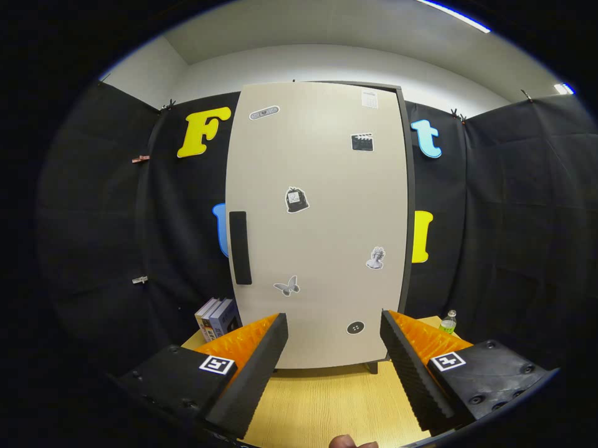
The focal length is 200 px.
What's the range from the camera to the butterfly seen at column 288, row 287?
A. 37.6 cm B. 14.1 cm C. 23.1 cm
A
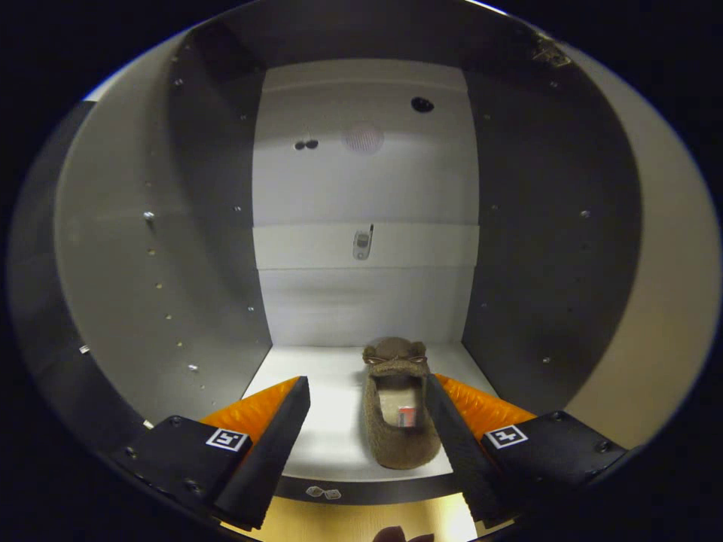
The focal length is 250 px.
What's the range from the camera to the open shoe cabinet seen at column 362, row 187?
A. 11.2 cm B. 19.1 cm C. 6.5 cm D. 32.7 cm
D
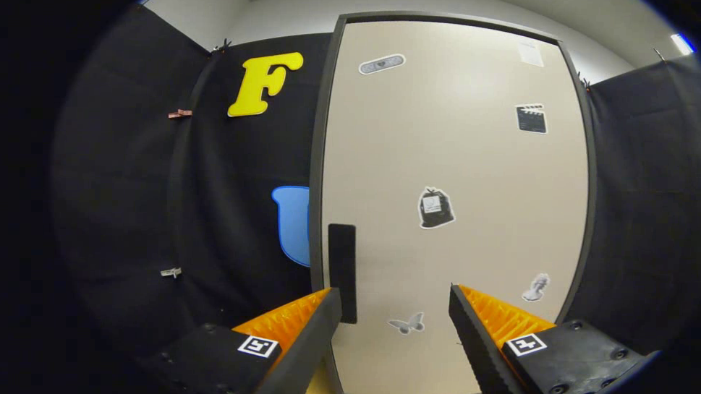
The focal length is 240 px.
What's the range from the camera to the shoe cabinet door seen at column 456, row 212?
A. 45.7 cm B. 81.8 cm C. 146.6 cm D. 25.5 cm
D
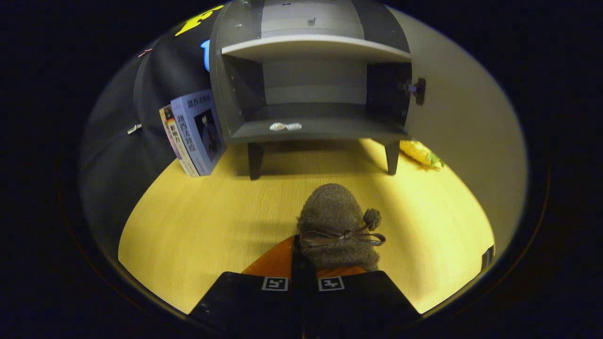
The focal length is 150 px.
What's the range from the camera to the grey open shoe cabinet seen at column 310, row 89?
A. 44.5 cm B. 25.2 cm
A
